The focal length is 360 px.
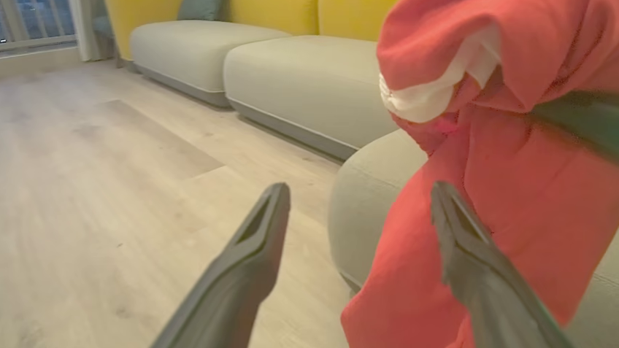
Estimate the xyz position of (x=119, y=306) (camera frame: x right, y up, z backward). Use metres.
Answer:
(-0.414, -0.289, -0.867)

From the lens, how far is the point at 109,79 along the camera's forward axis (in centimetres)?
273.1

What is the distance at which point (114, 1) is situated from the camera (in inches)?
103.82

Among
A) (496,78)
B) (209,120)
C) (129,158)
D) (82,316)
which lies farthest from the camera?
(209,120)

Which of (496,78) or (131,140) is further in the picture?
(131,140)

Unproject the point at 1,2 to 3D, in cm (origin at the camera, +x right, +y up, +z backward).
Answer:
(-258.1, 144.3, -319.4)

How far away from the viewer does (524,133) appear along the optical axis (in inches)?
5.74

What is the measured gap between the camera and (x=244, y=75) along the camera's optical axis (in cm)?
165.9

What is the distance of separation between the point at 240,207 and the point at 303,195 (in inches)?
7.73

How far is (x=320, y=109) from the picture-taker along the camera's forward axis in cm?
131.1

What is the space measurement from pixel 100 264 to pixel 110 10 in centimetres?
238.8

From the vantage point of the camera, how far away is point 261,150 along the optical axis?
151.0cm

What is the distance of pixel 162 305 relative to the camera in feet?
2.803

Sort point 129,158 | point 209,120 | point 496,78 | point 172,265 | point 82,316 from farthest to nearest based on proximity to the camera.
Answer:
point 209,120
point 129,158
point 172,265
point 82,316
point 496,78

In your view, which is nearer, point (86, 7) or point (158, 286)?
point (158, 286)

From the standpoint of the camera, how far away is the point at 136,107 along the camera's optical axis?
6.965 ft

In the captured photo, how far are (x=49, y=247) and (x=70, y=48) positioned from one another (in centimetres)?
291.6

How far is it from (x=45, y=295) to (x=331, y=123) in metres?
0.897

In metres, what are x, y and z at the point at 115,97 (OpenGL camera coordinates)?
(-1.169, 0.472, -2.328)

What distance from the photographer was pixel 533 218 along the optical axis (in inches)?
5.80

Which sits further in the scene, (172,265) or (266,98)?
(266,98)

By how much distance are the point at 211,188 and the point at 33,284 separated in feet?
1.673

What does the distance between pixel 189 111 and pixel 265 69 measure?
0.664 meters
